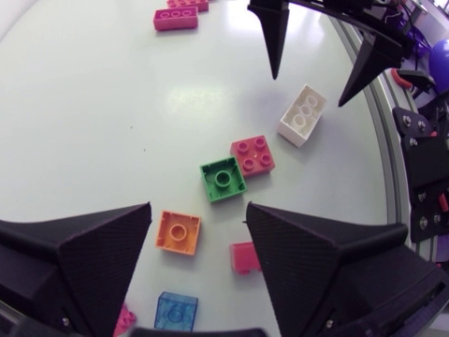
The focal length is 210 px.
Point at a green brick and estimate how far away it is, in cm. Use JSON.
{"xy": [223, 178], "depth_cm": 17.5}
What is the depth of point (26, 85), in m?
0.264
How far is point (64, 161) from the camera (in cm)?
20.8
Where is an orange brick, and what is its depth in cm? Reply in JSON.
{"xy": [177, 232], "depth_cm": 16.0}
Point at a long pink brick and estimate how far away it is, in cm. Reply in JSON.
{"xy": [176, 18], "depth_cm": 25.3}
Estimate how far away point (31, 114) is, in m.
0.238
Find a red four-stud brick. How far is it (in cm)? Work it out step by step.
Location: (253, 155)
Edge pixels: (245, 139), (258, 174)
Size in pixels = √((258 − 245)² + (174 − 139)²) = 37 px
True size ≈ 3.3 cm
Distance from the camera = focal length × true size / size in pixels = 210 × 3.3 / 37 = 18.7 cm
